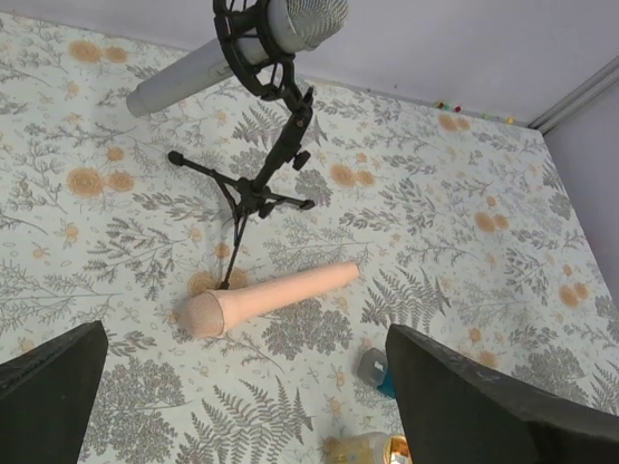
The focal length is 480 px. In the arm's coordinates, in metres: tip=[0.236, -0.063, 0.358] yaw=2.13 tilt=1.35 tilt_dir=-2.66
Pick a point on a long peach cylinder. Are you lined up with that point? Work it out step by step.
Long peach cylinder: pixel (273, 298)
Going straight down, the gripper lands at: (114, 451)
Offset right in the image ≈ 0.148 m
Offset up in the image ≈ 0.165 m
Image right, in the arm's axes = (cos(yaw), sin(yaw)) = (cos(2.13), sin(2.13)) = (-0.531, 0.848)
Image up, in the arm's axes = (-sin(yaw), cos(yaw)) = (-0.848, -0.531)
Move = offset right · image right + offset up · image up = 0.148 · (-0.531, 0.848) + 0.165 · (-0.848, -0.531) = (-0.219, 0.038) m
Target = tip + move = (0.236, -0.063) + (-0.219, 0.038) = (0.017, -0.025) m
Length of the move = √((-0.219)² + 0.038²) = 0.222 m
Lined up (within 0.02 m)? 0.222 ≥ 0.02, so no
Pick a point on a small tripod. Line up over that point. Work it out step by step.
Small tripod: pixel (290, 136)
Going straight down, the gripper lands at: (114, 451)
Offset right in the image ≈ 0.108 m
Offset up in the image ≈ 0.269 m
Image right, in the arm's axes = (cos(yaw), sin(yaw)) = (cos(2.13), sin(2.13)) = (-0.531, 0.848)
Image up, in the arm's axes = (-sin(yaw), cos(yaw)) = (-0.848, -0.531)
Move = offset right · image right + offset up · image up = 0.108 · (-0.531, 0.848) + 0.269 · (-0.848, -0.531) = (-0.285, -0.051) m
Target = tip + move = (0.236, -0.063) + (-0.285, -0.051) = (-0.049, -0.114) m
Length of the move = √((-0.285)² + (-0.051)²) = 0.290 m
Lined up before the move (within 0.02 m)? 0.290 ≥ 0.02, so no
